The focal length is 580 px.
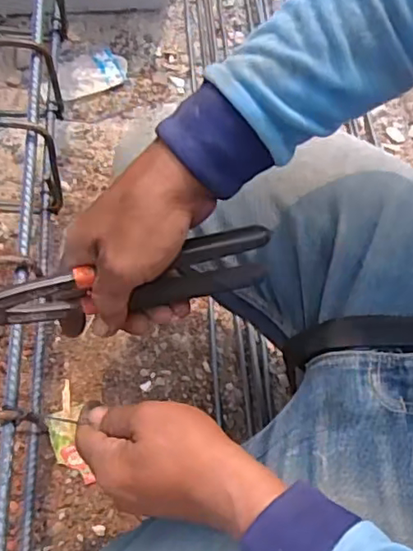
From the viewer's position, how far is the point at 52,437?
65.8cm

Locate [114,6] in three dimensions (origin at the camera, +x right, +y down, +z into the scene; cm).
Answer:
(-14.4, -41.3, 94.7)

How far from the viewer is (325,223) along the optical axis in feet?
1.485

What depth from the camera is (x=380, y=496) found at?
14.02 inches

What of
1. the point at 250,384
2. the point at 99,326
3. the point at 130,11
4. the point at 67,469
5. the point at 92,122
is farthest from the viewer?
the point at 130,11

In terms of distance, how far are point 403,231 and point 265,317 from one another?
4.95 inches

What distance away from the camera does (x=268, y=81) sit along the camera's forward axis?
322mm

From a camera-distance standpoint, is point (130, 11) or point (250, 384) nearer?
point (250, 384)

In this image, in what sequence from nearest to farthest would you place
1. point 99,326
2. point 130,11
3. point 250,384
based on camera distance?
point 99,326 < point 250,384 < point 130,11

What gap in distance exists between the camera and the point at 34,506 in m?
0.620

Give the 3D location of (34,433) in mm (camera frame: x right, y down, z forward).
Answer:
(-200, 186, 656)

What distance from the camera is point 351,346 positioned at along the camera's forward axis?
413 mm

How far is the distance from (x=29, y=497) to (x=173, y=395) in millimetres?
201

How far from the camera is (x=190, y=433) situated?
1.121 ft

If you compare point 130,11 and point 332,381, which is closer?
point 332,381

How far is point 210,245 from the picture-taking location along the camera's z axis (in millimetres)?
373

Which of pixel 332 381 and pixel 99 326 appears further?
pixel 332 381

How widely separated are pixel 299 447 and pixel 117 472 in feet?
0.416

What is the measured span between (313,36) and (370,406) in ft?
0.757

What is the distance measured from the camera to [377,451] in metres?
0.372

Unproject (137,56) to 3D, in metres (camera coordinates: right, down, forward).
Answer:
(-0.107, -0.332, 0.929)

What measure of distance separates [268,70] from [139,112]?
588 mm

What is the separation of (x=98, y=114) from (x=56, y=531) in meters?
0.578
